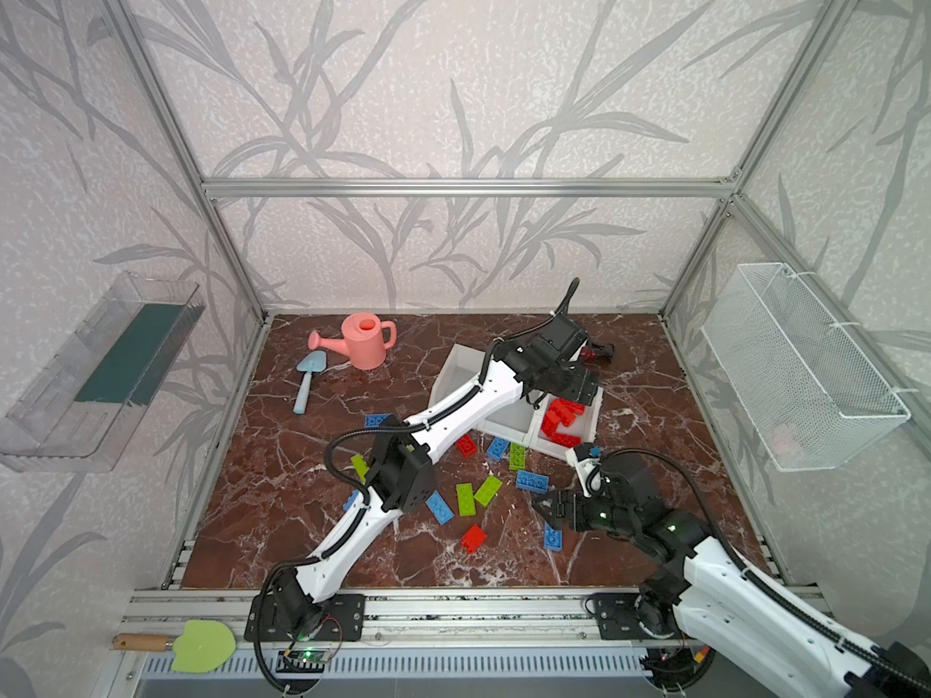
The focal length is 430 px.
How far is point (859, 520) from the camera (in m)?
0.706
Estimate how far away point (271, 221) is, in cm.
104.1
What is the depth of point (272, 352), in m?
1.145
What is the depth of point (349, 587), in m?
0.790
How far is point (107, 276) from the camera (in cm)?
72.6
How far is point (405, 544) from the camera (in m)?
0.836
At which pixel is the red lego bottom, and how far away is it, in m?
(475, 536), 0.817 m
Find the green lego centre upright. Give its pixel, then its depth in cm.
(465, 499), 88.5 cm
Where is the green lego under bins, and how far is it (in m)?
(517, 451), 0.939 m
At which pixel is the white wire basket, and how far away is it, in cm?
(819, 399), 63.0 cm
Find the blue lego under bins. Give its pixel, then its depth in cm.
(496, 449), 94.2 cm
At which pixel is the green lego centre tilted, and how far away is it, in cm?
(486, 490), 89.1 cm
